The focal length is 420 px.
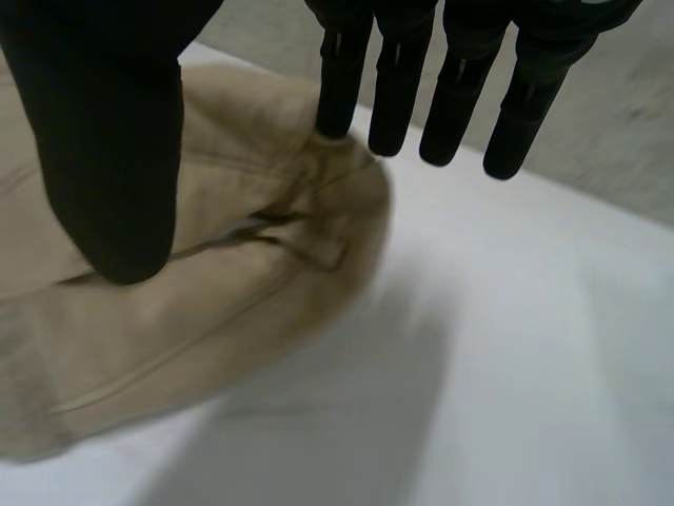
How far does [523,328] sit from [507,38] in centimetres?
41.5

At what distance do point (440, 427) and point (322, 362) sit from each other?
56 mm

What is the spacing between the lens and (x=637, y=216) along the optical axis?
52.9 cm

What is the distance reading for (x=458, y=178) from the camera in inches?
17.28

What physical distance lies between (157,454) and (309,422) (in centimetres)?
5.4

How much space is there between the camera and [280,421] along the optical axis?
0.15 metres

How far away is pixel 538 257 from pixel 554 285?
37mm

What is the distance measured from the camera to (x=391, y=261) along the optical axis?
26.5 centimetres

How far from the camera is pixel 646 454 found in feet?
0.62

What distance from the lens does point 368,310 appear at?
0.22m

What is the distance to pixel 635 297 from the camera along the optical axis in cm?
31.2

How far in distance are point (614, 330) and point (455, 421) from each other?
15.8cm

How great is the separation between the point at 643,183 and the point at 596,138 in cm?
8.3

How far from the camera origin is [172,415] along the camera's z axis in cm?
14.6

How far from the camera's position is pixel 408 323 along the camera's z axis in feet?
0.72

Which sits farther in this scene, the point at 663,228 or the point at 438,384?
the point at 663,228

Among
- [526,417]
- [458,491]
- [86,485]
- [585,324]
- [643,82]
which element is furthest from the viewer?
[643,82]

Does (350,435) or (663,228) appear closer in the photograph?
(350,435)

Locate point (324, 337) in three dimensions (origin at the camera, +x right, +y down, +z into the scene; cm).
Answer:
(-0.4, 4.2, 19.6)

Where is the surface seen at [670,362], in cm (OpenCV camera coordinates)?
(20.7, 6.9, 25.3)

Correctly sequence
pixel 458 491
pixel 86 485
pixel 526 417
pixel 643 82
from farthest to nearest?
pixel 643 82, pixel 526 417, pixel 458 491, pixel 86 485

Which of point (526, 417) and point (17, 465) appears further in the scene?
point (526, 417)

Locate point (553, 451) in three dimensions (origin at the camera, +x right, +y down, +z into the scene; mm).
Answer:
(94, 86, 176)
